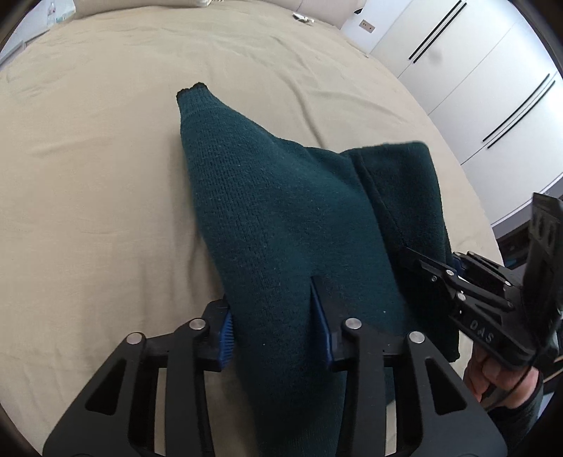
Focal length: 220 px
### What is the depth value of the beige bed sheet near (x=105, y=158)?
159 millimeters

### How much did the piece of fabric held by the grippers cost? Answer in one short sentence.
The photo doesn't show what the fabric cost, so I can't tell.

### If I'm looking through this camera, how far away is the spot at (x=141, y=133)?
187 millimeters

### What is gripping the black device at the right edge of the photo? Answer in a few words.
A person's hand

### What's the distance to the spot at (x=268, y=123) from the camera position?
267 millimeters

### Distance, the beige bed sheet near (x=105, y=158) to the spot at (x=268, y=123)?
204 millimeters

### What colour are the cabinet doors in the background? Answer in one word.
White

